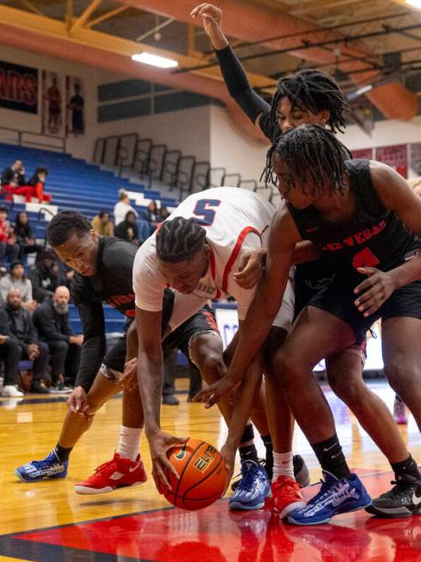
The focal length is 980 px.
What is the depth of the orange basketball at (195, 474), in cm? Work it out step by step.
Opposite edges: (195, 439), (195, 510)
Real size: about 24.9 cm
Apparent size = 510 - 439 = 71 px
Distance = focal length * real size / apparent size = 980 * 24.9 / 71 = 343.7 cm
